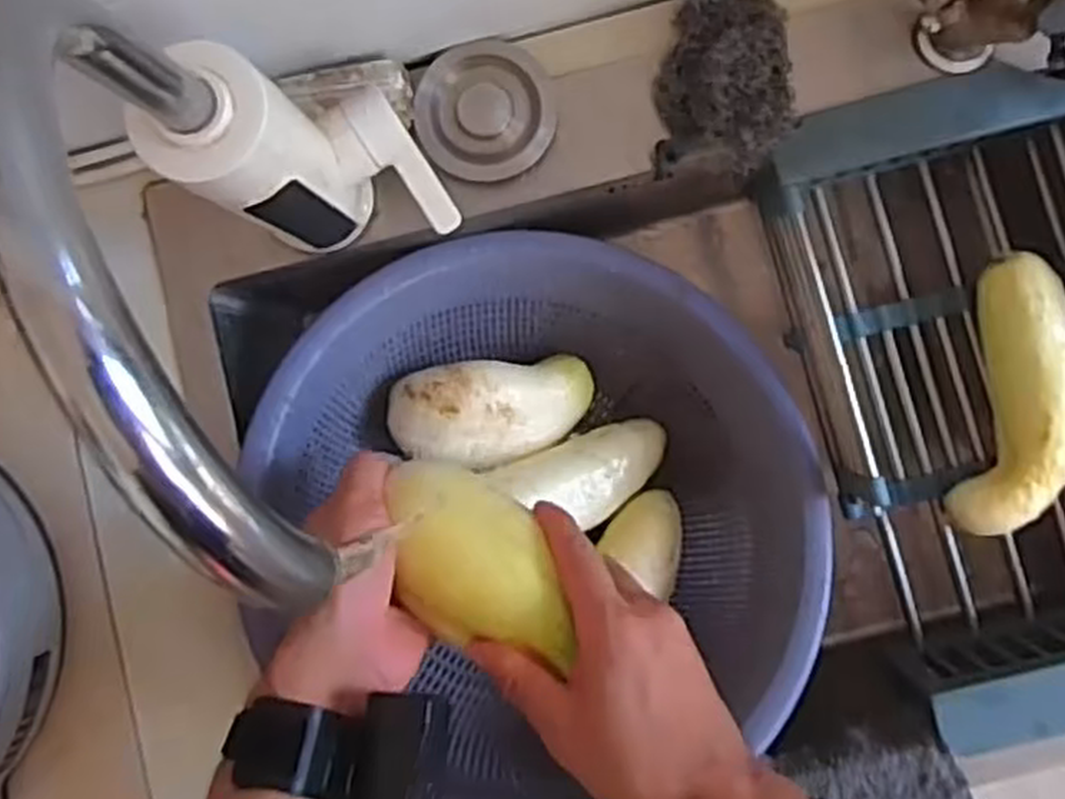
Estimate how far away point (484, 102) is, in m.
0.56
